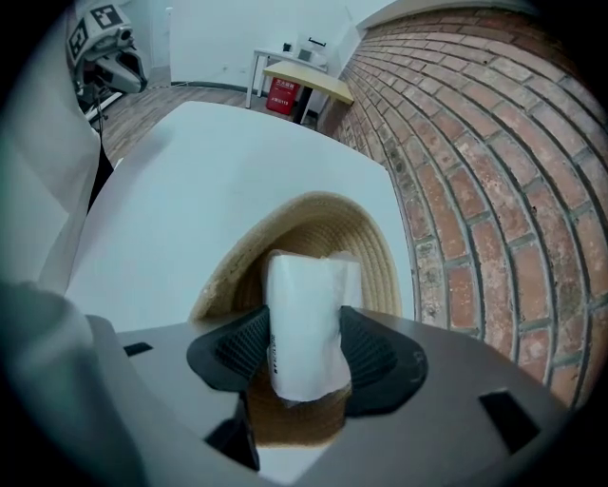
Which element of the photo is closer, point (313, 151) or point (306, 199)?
point (306, 199)

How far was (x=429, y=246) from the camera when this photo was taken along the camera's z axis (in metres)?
0.239

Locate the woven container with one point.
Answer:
[227,271]

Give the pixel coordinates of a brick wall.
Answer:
(475, 190)

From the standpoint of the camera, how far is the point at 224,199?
7.12 inches

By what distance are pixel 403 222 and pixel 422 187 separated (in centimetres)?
9.5

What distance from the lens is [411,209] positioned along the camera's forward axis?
0.296 metres

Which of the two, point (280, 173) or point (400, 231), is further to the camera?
point (400, 231)

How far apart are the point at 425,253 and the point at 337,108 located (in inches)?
55.00

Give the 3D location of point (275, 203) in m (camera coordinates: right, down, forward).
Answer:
(-0.042, -0.055, 0.207)

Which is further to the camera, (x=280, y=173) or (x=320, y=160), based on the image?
(x=320, y=160)

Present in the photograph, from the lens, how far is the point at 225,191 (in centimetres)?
18.5

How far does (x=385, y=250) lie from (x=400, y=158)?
1.262ft

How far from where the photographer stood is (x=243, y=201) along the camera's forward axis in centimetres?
19.0

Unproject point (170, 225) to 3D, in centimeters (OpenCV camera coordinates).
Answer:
(-16.9, -1.8, 14.3)

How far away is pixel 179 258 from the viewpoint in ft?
0.450

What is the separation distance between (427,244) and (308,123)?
7.199 ft

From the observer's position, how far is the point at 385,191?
1.082 feet

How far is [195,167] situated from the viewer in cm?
17.8
